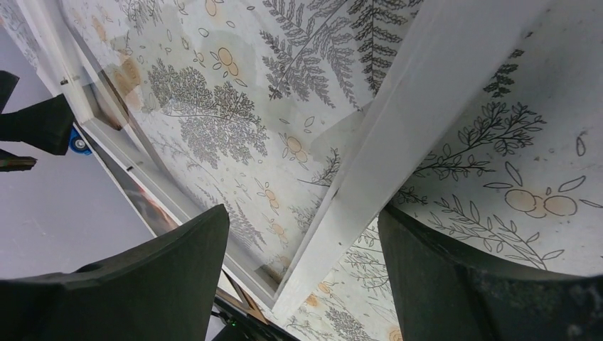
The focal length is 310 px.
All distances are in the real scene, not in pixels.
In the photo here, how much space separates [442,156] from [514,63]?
0.039m

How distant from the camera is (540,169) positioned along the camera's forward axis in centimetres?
9.4

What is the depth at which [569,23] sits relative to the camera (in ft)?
0.238

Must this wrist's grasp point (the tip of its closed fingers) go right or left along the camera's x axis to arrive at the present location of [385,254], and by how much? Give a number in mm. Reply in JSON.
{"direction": "right", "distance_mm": 37}

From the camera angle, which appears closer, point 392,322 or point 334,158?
point 334,158

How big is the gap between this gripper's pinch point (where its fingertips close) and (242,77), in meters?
0.079

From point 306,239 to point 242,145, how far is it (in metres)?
0.075

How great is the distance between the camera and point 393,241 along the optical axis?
4.90 inches

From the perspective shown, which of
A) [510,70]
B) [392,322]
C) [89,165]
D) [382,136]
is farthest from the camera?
[89,165]

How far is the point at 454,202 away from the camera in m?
0.121

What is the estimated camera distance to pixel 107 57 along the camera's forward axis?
0.903 ft

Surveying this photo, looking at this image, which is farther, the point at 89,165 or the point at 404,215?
the point at 89,165

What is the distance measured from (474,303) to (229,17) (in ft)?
0.490

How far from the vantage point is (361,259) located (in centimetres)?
18.8

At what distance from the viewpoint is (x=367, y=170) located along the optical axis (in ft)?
0.405

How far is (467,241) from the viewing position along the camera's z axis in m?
0.128

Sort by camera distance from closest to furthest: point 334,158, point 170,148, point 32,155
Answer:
1. point 334,158
2. point 170,148
3. point 32,155

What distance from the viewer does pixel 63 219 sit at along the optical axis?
0.600m

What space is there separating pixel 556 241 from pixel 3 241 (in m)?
0.770

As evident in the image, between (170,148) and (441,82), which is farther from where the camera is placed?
(170,148)

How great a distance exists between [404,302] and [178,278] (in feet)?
0.256

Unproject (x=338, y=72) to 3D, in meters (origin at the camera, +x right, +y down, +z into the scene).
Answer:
(0.014, -0.041, 0.123)

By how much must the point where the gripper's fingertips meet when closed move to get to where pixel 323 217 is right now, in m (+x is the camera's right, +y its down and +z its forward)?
(0.011, 0.005, 0.012)

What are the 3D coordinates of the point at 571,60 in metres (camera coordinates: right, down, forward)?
(0.067, -0.028, 0.076)

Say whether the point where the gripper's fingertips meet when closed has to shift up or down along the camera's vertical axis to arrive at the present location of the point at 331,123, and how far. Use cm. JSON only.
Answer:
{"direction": "up", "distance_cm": 4.2}

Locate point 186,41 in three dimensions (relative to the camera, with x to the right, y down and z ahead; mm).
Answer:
(-70, -78, 181)

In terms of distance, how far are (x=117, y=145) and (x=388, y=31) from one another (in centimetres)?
35.1
